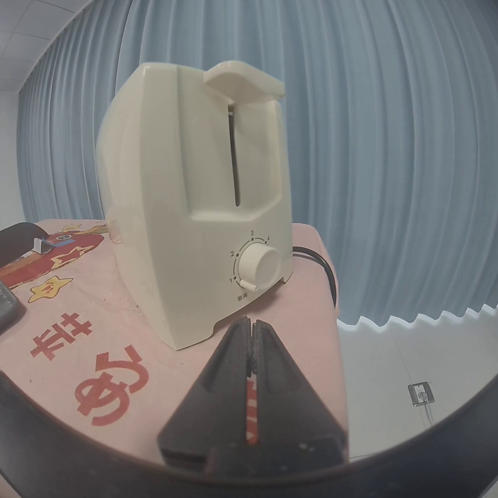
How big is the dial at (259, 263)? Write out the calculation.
Physical size ≈ 3.0 cm
Edge pixels: (259, 242), (259, 290)
Apparent size = 290 - 242 = 48 px
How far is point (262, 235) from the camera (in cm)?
12.5
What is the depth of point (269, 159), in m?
0.130
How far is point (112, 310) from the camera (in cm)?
12.6
